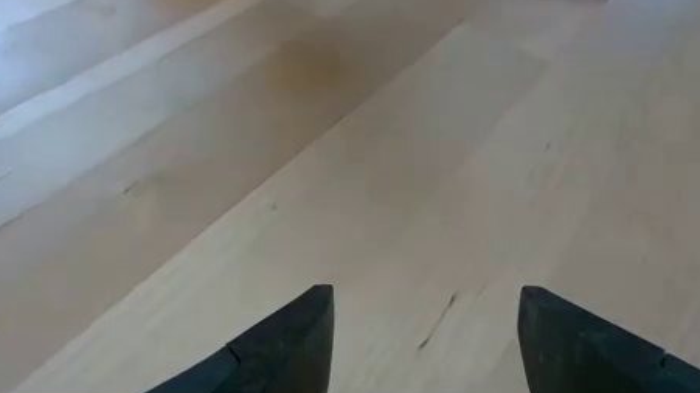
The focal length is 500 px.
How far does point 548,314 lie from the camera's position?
0.087 m

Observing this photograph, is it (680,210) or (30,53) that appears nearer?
(680,210)

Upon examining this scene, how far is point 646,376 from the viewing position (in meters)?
0.063

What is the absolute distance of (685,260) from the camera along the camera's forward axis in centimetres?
15.8

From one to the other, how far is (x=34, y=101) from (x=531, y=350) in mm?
190

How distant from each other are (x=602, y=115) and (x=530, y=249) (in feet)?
0.265

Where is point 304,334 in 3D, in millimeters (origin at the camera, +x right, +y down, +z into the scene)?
(-7, 22, 81)

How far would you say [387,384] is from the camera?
0.420 ft

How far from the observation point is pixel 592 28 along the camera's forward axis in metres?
0.245

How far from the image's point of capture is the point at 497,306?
0.144 m

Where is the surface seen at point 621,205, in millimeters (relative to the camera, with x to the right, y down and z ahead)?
(95, 3, 172)

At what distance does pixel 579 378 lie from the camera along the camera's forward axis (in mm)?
75

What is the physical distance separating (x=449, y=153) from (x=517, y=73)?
0.061 meters

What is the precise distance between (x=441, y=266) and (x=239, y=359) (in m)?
0.093

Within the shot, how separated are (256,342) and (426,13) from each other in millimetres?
207

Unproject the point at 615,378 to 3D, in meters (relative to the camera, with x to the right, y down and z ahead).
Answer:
(0.036, 0.025, 0.065)

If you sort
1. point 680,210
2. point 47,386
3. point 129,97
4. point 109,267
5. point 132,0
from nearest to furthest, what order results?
point 47,386 < point 109,267 < point 680,210 < point 129,97 < point 132,0

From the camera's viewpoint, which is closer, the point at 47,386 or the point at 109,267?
the point at 47,386

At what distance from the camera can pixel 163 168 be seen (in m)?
0.172

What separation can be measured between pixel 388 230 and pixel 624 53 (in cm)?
15.7

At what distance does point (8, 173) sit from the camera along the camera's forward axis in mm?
167

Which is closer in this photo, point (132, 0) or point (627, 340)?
point (627, 340)

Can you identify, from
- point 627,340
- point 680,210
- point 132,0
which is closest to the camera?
point 627,340
